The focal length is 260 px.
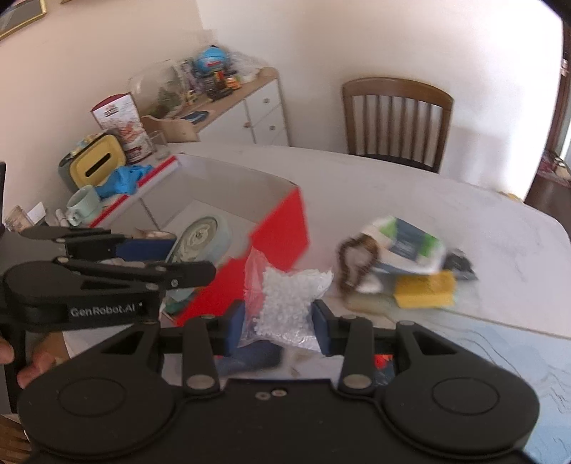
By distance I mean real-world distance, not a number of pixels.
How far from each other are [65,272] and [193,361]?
3.84 inches

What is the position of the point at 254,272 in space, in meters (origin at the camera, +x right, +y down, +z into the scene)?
(-0.014, 0.017, 0.153)

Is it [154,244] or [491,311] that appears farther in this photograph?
[491,311]

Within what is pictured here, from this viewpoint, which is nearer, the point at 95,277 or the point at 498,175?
the point at 95,277

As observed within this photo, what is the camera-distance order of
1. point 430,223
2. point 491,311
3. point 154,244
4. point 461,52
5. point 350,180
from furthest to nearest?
point 461,52, point 350,180, point 430,223, point 491,311, point 154,244

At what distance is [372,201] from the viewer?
0.433m

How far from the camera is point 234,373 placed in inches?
11.17

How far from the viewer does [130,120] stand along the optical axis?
0.634 meters

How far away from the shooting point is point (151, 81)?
76.9 cm

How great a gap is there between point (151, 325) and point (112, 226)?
39.4cm

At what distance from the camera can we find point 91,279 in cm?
10.9

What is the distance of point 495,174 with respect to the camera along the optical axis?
3.012ft

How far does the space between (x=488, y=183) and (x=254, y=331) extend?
1.363 metres

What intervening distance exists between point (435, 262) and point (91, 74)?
3.536 ft

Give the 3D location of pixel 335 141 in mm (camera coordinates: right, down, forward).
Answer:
(277, -502, 1221)

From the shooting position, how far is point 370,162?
507 mm

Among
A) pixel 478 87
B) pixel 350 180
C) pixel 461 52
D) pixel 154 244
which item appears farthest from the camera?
pixel 478 87

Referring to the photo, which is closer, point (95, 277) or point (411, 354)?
point (411, 354)

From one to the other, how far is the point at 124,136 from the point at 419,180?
0.793m

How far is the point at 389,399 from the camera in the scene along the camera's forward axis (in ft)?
0.158

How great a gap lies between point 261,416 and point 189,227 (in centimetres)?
18.8

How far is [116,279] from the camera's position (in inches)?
4.88

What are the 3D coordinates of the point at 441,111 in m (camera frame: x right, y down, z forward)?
(0.620, -0.503, 0.786)
